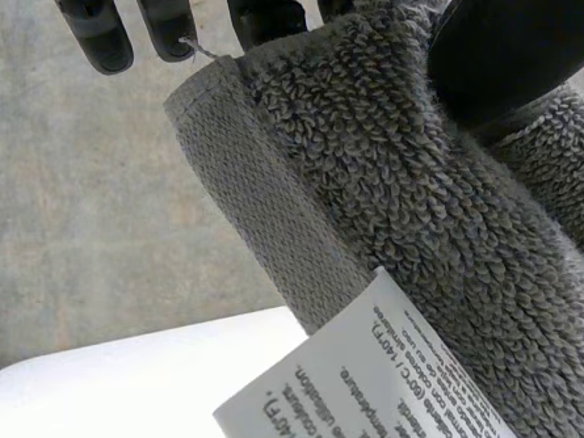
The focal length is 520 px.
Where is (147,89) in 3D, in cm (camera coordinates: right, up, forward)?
(-17.7, 16.0, 64.5)

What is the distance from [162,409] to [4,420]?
0.161 m

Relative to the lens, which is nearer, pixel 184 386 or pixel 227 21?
pixel 184 386

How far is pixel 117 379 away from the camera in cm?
53.5

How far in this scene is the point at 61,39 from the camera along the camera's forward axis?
0.623 metres

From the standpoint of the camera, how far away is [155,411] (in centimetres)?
44.9

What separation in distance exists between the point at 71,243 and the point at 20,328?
122mm

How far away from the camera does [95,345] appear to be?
0.668 m

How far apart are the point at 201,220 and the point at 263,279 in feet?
0.374

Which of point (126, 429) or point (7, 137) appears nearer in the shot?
point (126, 429)

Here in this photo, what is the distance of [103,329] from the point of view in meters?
0.675

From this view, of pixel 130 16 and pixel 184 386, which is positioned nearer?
pixel 184 386

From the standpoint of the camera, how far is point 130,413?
451mm

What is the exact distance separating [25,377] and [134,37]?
413mm

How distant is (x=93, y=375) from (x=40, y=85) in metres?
0.343

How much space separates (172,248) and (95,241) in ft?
0.308

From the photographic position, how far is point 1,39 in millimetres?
614

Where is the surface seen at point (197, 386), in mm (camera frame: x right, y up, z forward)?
(-87, -155, 488)

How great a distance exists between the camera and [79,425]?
17.70 inches

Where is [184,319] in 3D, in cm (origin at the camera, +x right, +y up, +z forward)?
(-13.9, -13.1, 68.8)

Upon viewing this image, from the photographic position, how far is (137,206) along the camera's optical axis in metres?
0.662
